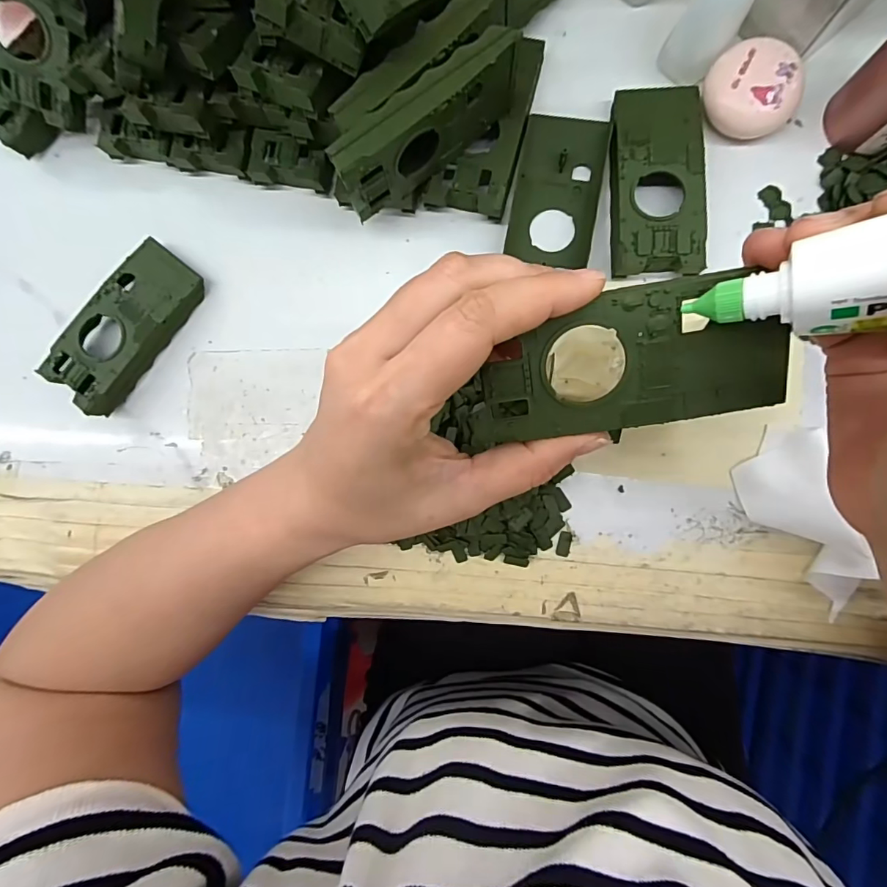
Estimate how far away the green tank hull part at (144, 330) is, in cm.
28.6
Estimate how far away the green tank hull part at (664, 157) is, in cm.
25.8
